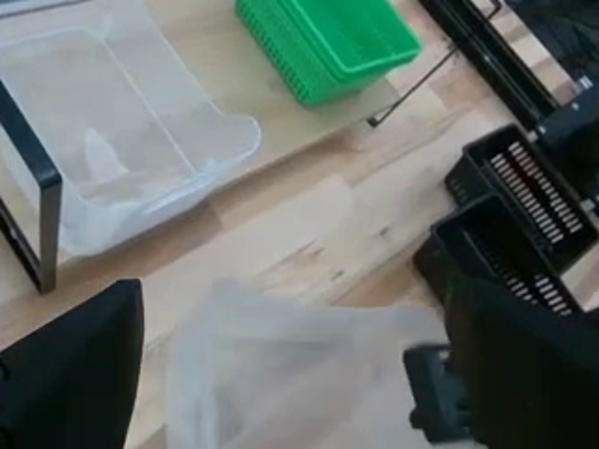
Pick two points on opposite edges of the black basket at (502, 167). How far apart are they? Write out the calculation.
True span: about 16.4 cm
Edges: (469, 145), (573, 263)
Apparent span = sqrt((573 - 469)^2 + (263 - 145)^2) = 157 px
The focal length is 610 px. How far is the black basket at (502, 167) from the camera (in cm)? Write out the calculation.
Depth = focal length * true span / apparent span = 610 * 16.4 / 157 = 63.7 cm
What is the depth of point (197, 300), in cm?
46.7
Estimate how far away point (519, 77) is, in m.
0.81
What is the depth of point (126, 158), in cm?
44.7
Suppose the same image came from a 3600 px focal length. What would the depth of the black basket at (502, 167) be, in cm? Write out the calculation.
Depth = focal length * true span / apparent span = 3600 * 16.4 / 157 = 376.1 cm
